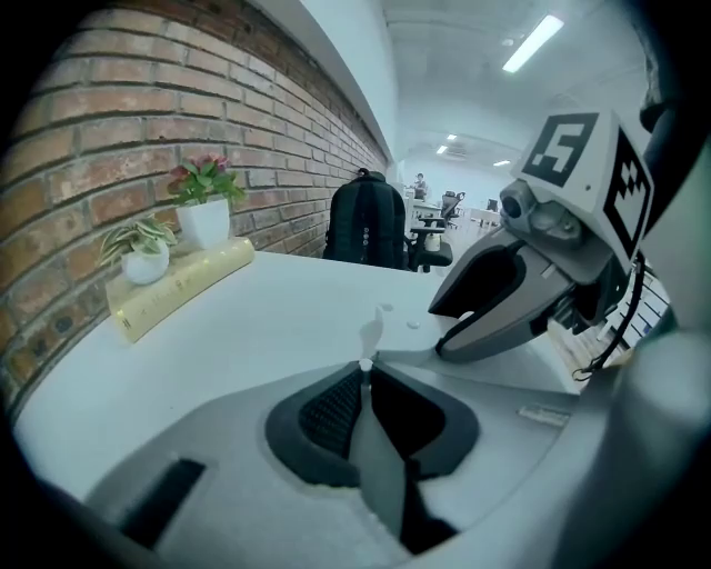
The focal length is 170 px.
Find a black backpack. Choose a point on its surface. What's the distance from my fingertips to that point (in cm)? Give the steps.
Where the fingertips would meet: at (372, 357), depth ≈ 11.0 cm
Black backpack: at (367, 230), depth ≈ 68.8 cm
Ahead = object depth − fingertip depth = 68.8 − 11.0 = 57.8 cm
Right of the fingertips ≈ 1.9 cm
Down from the fingertips ≈ -26.5 cm
Total distance = √(ahead² + right² + down²) = √(57.8² + 1.9² + (-26.5)²) = 63.6 cm
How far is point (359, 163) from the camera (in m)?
1.210
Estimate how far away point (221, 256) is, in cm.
20.2
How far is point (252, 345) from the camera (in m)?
0.126
